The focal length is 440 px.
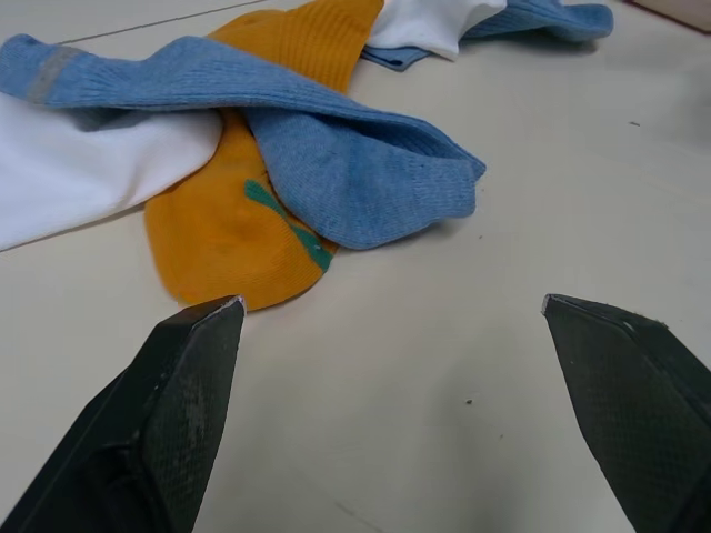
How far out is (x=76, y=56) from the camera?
0.543ft

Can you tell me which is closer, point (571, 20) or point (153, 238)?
point (153, 238)

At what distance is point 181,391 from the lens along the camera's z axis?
66 millimetres

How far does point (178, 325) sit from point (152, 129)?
12.1 cm

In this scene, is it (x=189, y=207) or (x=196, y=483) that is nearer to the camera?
(x=196, y=483)

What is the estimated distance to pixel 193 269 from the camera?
0.145 metres

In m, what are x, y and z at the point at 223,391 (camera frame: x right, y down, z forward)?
(-0.026, 0.025, 0.087)

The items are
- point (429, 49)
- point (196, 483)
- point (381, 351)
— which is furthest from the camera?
point (429, 49)

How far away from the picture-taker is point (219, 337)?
85 mm

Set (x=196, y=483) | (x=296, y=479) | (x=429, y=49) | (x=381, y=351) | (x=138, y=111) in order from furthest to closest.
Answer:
(x=429, y=49) → (x=138, y=111) → (x=381, y=351) → (x=296, y=479) → (x=196, y=483)

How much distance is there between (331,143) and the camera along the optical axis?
0.171 metres

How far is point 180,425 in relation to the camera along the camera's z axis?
6.6cm

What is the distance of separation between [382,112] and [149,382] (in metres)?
0.149

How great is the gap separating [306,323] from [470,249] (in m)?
0.073

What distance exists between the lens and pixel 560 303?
0.306ft

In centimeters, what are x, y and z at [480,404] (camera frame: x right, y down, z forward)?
(3.7, 4.1, 12.9)

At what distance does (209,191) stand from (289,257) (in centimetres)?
4.1

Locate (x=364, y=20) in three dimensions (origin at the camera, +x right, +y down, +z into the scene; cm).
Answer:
(0.5, -12.8, 23.1)

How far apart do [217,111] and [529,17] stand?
210mm

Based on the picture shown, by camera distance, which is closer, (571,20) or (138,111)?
(138,111)

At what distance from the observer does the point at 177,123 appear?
17.3 cm

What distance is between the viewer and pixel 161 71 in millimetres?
173

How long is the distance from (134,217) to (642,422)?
16.1cm
